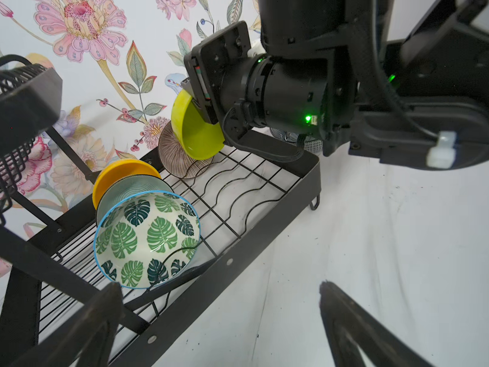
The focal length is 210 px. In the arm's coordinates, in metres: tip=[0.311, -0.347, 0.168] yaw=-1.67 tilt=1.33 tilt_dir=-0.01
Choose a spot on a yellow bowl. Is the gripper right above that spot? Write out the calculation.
Yellow bowl: at (200, 136)
Spot straight below the gripper: (274, 365)
Error right in the picture ≈ -0.049 m
Error up in the picture ≈ 0.248 m
Picture right, in the arm's axes = (cos(yaw), sin(yaw)) = (cos(-1.67), sin(-1.67)) = (-0.099, -0.995)
Picture up, in the arm's axes = (-sin(yaw), cos(yaw)) = (0.995, -0.099)
Move = error right × picture right + error up × picture up = -0.049 × (-0.099, -0.995) + 0.248 × (0.995, -0.099) = (0.252, 0.024) m
Goal = tip + move = (0.311, -0.347) + (0.252, 0.024) = (0.563, -0.323) m
Distance to move = √(0.252² + 0.024²) = 0.253 m
Lined up (within 0.02 m)? 0.253 ≥ 0.02, so no
